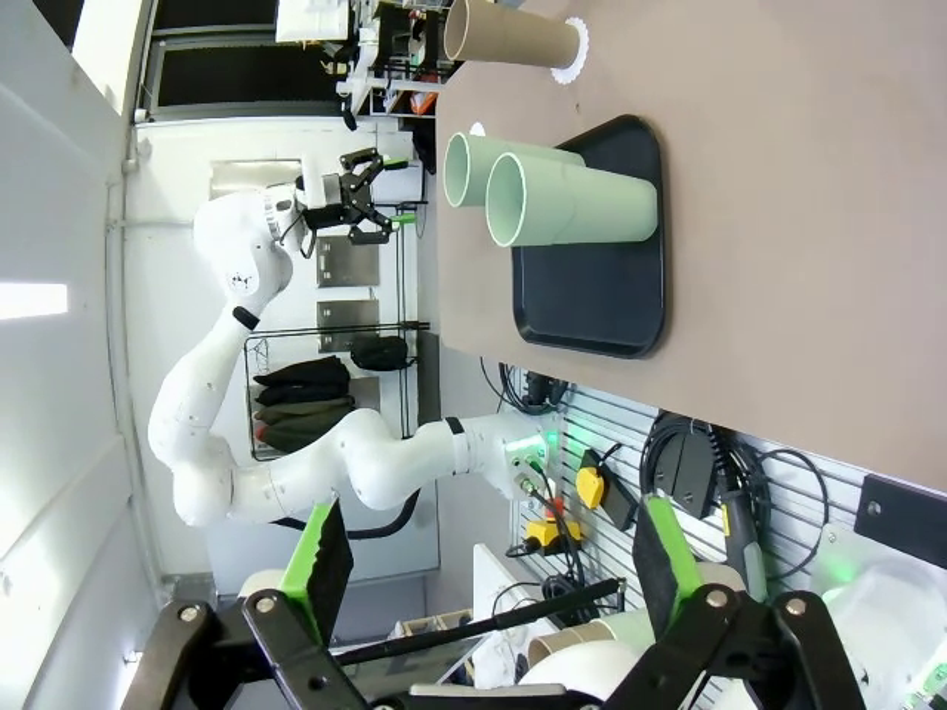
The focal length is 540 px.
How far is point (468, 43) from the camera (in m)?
0.546
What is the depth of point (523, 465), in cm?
102.8
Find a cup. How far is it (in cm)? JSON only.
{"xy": [543, 203], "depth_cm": 44.5}
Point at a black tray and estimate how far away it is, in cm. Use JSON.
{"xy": [583, 296], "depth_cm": 65.2}
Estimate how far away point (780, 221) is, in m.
0.369
